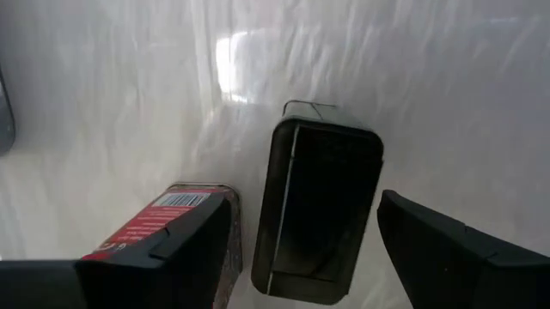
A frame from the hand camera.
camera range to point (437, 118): 15.2 cm
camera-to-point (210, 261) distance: 8.2 cm
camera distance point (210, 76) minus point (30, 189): -2.4 cm
